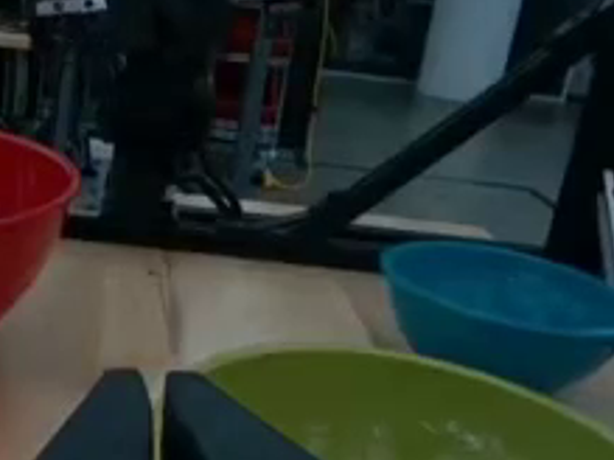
Prompt: Less than 200 centimeters from the camera: is that where point 304,323 is?
Response: Yes

Prompt: Find the real distance, not the image one, between point 413,43 and point 23,225.
Response: distance from point 413,43 to point 23,225 is roughly 505.3 centimeters

Prompt: Please tell me the depth of point 413,43 as seen from the camera.
Response: In camera coordinates, point 413,43 has a depth of 532.9 centimeters.

Prompt: Does the camera see point 500,321 from a shorter distance than point 385,65?
Response: Yes

